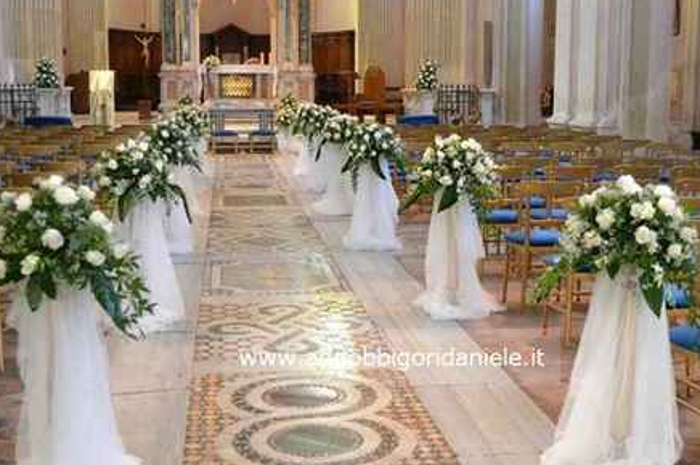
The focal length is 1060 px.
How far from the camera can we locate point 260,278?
10211mm

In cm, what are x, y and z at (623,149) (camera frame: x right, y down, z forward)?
(369, -111, 1421)

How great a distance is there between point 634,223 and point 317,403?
7.54 feet

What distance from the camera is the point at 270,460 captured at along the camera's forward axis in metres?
5.33

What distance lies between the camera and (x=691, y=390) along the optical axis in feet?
21.1

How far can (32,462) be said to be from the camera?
15.7ft

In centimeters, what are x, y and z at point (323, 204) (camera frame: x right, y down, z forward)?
(-36, -39, 1474)

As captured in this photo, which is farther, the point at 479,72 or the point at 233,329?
the point at 479,72

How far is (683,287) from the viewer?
494 cm

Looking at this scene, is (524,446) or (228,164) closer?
(524,446)

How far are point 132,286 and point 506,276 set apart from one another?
190 inches

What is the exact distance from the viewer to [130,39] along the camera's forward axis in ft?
127

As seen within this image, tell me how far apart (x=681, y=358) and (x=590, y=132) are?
36.3ft

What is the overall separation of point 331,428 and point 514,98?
1961cm

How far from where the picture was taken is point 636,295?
16.1 ft

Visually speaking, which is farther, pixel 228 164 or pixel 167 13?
pixel 167 13

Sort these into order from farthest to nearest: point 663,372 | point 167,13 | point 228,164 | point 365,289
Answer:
point 167,13, point 228,164, point 365,289, point 663,372

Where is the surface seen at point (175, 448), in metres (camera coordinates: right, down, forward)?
(-0.90, 1.12, 5.54)

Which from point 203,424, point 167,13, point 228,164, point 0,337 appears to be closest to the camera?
point 203,424

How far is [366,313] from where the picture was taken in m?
8.68

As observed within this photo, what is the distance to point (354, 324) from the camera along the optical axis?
827cm

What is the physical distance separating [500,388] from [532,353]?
904mm

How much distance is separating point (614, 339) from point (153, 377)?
3.13 metres
